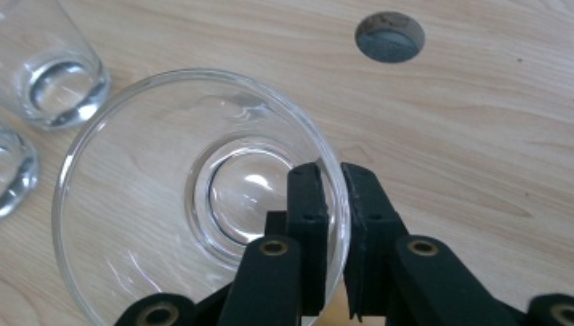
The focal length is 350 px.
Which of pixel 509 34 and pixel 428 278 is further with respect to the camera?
pixel 509 34

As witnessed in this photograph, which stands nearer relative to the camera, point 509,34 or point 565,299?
point 565,299

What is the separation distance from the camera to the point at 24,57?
187 mm

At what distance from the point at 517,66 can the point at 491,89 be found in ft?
0.09

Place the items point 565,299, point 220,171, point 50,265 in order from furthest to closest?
point 50,265
point 220,171
point 565,299

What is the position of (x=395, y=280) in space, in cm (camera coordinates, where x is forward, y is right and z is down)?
(7.0, 2.2, 2.4)

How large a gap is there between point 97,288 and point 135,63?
0.17 metres

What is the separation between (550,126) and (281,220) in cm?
20.6

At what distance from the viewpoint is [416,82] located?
232 mm

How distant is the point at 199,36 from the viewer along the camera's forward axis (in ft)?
0.88

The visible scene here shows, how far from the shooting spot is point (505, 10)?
0.25 meters

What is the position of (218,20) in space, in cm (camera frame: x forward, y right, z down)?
(27.4, -5.3, -11.1)

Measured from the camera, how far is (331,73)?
0.794 ft

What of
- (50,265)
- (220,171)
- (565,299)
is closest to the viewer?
(565,299)

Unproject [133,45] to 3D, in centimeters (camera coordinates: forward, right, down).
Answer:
(27.0, -11.6, -8.9)

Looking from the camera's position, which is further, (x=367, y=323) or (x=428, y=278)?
(x=367, y=323)

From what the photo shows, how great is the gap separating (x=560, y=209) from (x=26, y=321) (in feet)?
0.98

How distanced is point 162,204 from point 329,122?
0.11m

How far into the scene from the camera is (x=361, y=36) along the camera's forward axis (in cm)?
25.6

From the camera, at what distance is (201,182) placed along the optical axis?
17.1 cm

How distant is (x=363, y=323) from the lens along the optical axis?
172 millimetres

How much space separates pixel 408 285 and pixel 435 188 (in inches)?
5.89

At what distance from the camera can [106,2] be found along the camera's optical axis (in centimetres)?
29.4
